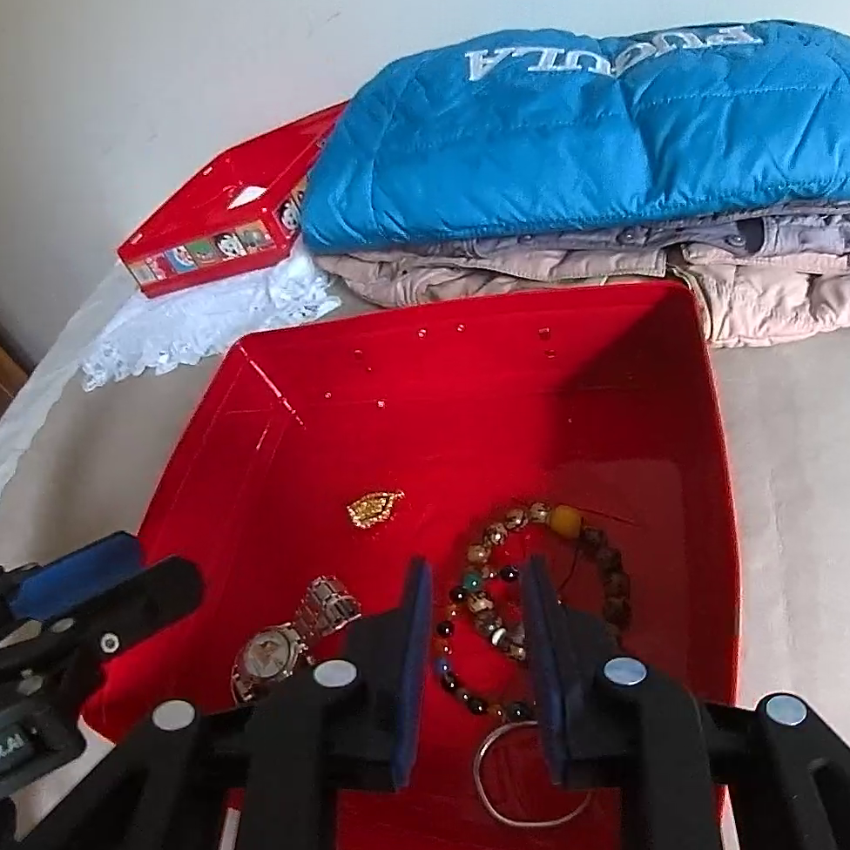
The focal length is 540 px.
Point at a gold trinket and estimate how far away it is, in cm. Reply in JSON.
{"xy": [374, 509], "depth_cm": 26.9}
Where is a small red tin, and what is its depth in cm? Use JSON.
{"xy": [231, 224], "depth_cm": 41.3}
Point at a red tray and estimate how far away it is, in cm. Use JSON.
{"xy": [713, 450], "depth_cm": 17.2}
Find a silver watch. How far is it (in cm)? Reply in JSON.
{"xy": [282, 645], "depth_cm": 22.2}
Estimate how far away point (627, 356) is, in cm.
25.5
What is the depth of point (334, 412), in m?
0.33
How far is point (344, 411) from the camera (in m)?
0.33
